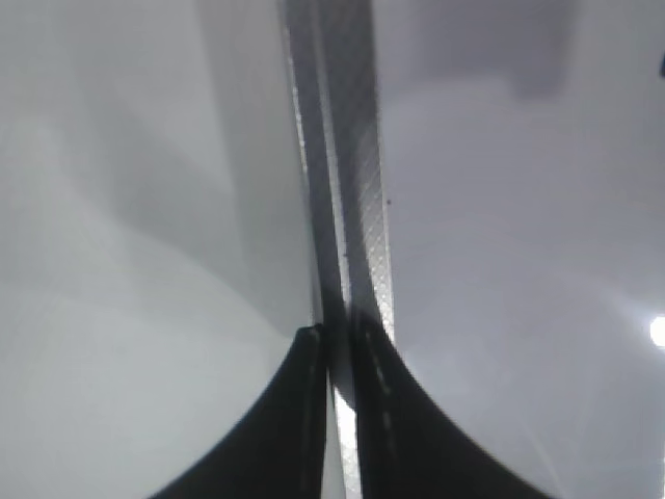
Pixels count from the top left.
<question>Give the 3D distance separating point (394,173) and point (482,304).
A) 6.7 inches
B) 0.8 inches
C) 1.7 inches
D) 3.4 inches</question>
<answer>C) 1.7 inches</answer>
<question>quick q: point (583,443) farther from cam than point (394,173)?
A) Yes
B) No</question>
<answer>A) Yes</answer>
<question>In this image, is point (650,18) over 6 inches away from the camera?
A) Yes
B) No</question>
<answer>B) No</answer>
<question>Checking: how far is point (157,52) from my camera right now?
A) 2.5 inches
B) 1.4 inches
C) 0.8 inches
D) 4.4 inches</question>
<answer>D) 4.4 inches</answer>
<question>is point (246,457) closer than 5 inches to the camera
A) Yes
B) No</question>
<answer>A) Yes</answer>
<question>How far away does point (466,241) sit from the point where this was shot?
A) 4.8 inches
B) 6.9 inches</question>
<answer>A) 4.8 inches</answer>
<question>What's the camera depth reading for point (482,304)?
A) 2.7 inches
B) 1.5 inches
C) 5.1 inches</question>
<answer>C) 5.1 inches</answer>
